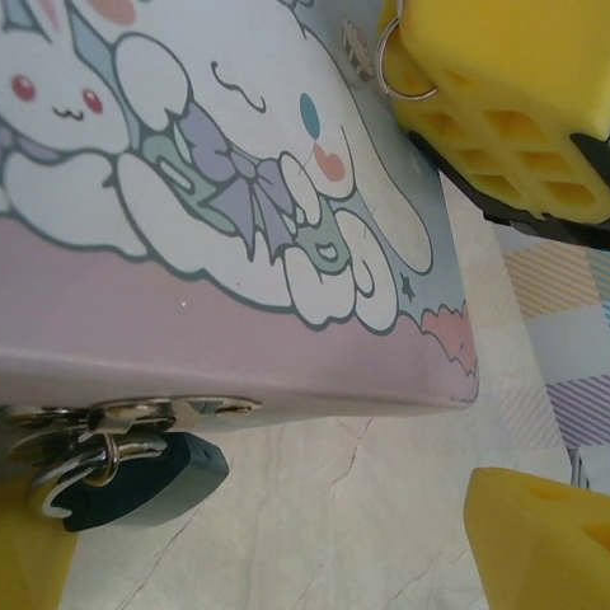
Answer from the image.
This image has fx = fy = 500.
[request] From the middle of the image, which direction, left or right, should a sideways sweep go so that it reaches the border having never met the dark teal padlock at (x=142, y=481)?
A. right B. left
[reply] A
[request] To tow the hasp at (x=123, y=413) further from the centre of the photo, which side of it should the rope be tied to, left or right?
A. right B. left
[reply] B
